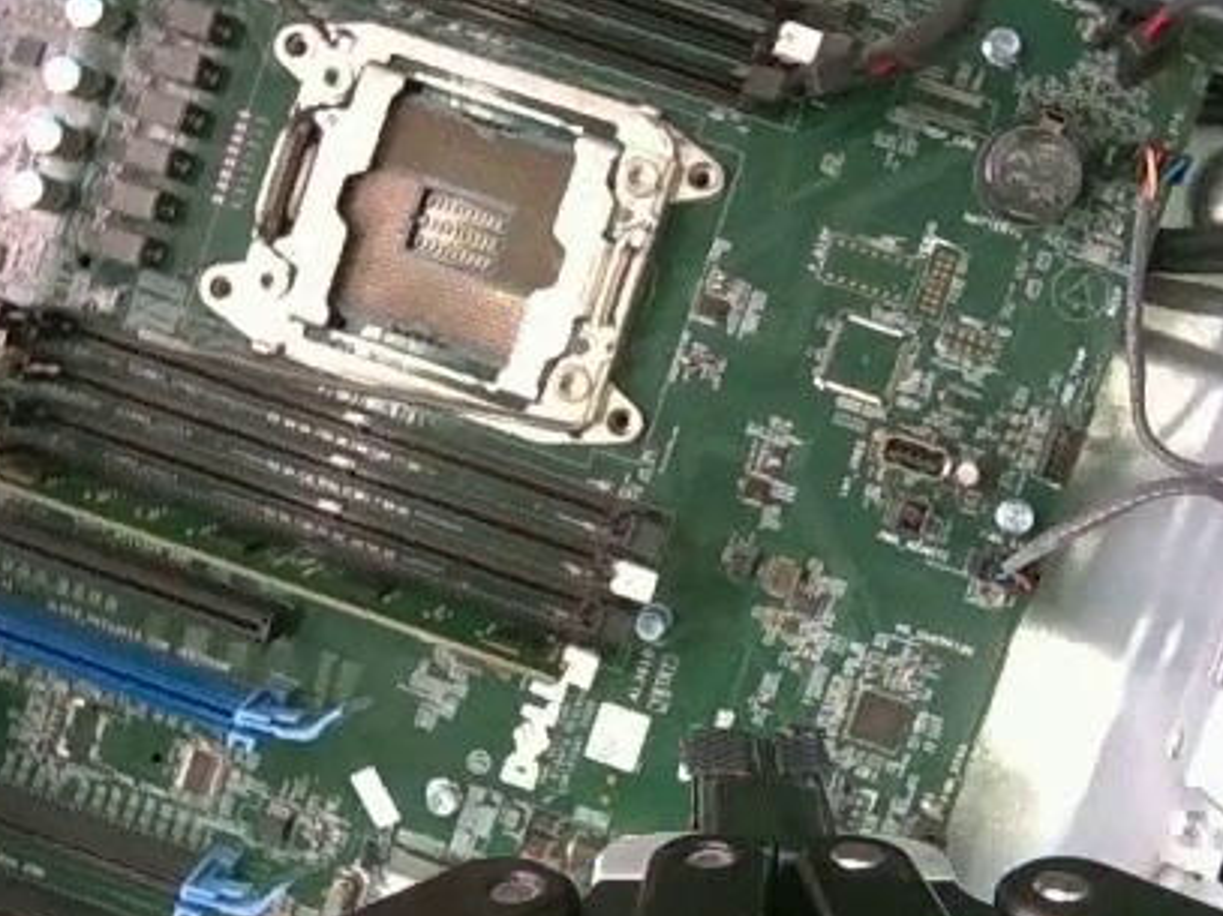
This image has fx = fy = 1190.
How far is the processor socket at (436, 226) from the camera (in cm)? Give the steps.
Actual size ≈ 8.5 cm
Opposite edges: (266, 172), (639, 290)
Size in the image = √((639 - 266)² + (290 - 172)²) = 391 px
Distance = focal length · actual size / size in the image = 1190 · 8.5 / 391 = 25.9 cm
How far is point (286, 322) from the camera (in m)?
0.261
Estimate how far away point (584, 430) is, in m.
0.258
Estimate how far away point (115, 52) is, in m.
0.263
